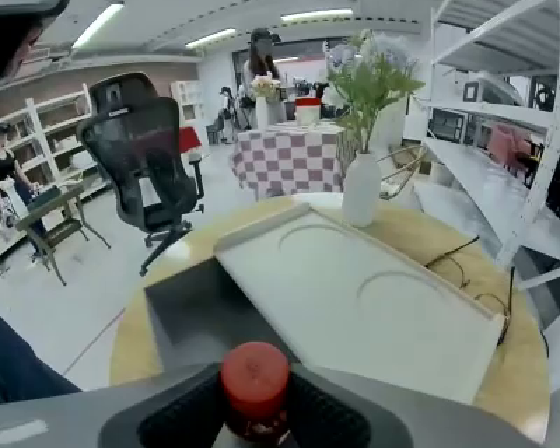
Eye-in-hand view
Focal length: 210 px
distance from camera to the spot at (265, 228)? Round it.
around 10 inches

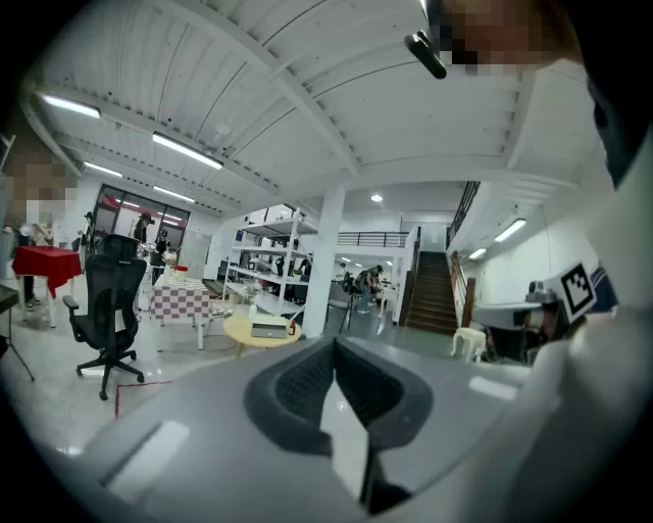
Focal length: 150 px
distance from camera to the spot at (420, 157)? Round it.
around 67 inches

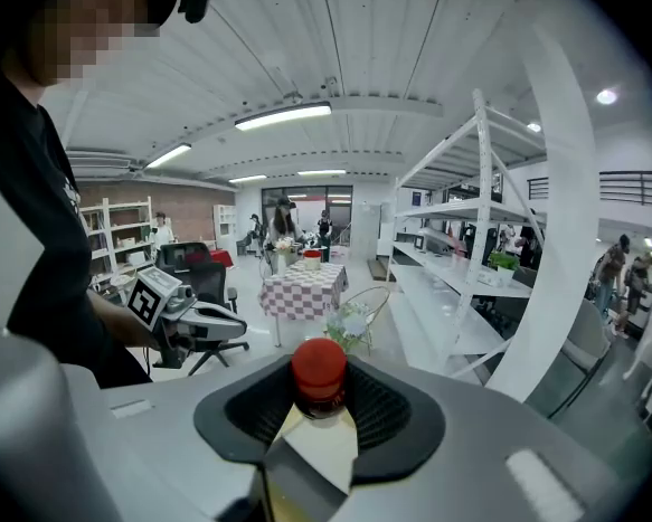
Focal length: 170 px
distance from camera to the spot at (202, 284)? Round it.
around 38 inches

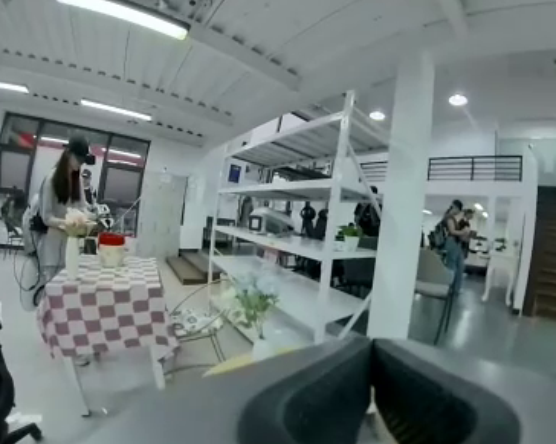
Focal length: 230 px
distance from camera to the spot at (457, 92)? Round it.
around 175 inches

